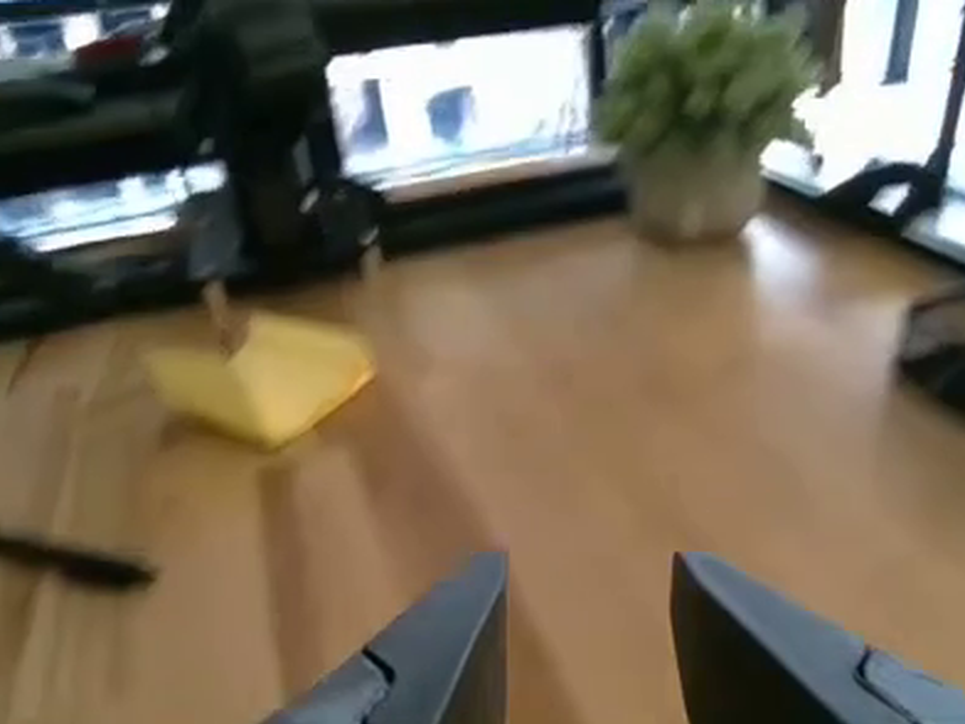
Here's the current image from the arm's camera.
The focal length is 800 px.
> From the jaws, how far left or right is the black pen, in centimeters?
left: 18.3 cm
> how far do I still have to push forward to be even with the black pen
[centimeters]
18.2 cm
